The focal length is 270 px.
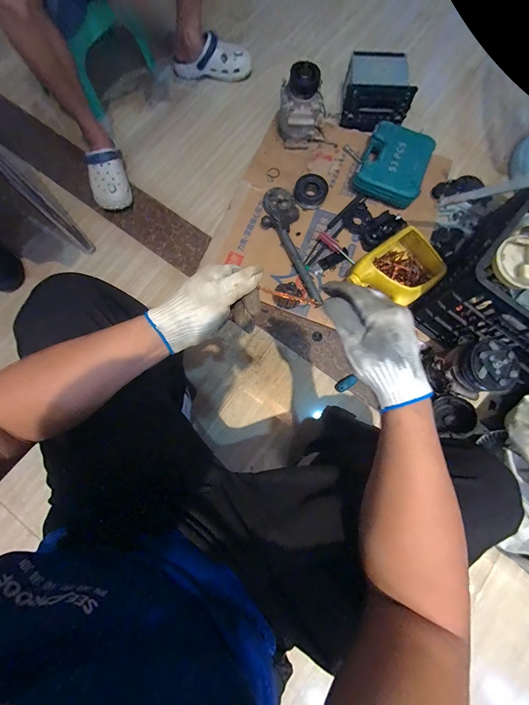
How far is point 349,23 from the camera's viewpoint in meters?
1.140

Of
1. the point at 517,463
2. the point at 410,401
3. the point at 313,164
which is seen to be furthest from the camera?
the point at 313,164

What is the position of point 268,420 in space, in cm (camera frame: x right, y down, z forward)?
(1.2, 19.0, 77.1)

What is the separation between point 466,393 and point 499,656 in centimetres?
70.3

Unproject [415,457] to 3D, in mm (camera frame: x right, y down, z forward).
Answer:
(148, 103, 268)

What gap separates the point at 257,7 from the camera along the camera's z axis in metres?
1.142

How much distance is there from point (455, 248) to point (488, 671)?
118.1 centimetres

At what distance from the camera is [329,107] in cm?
101.2

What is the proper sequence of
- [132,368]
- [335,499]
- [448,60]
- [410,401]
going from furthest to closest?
[448,60]
[335,499]
[132,368]
[410,401]

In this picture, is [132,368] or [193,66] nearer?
[132,368]

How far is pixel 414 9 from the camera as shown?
1.183 metres

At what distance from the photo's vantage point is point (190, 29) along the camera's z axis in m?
0.924

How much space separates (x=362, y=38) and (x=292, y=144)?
67.3 centimetres

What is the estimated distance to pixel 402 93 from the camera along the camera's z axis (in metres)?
0.880

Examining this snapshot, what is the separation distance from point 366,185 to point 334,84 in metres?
0.534

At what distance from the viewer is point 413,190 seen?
0.845 meters

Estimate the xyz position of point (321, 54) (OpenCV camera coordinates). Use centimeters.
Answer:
(22.9, -119.8, 110.0)

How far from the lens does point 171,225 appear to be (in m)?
0.889

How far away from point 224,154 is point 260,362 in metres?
0.745

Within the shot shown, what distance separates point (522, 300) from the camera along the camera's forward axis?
68.1 cm

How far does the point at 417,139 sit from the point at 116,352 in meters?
1.084

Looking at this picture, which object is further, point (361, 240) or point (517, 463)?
point (361, 240)

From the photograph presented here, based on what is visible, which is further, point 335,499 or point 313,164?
point 313,164
